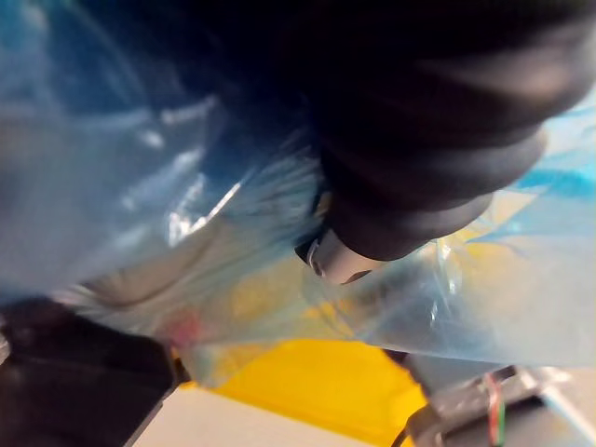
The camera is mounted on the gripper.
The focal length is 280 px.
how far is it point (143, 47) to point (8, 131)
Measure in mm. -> 58
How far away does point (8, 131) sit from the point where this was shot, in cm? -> 9.9
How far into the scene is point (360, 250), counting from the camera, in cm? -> 8.6
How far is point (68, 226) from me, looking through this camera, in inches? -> 4.8
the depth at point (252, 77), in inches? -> 3.8
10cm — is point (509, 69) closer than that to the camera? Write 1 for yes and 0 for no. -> 1
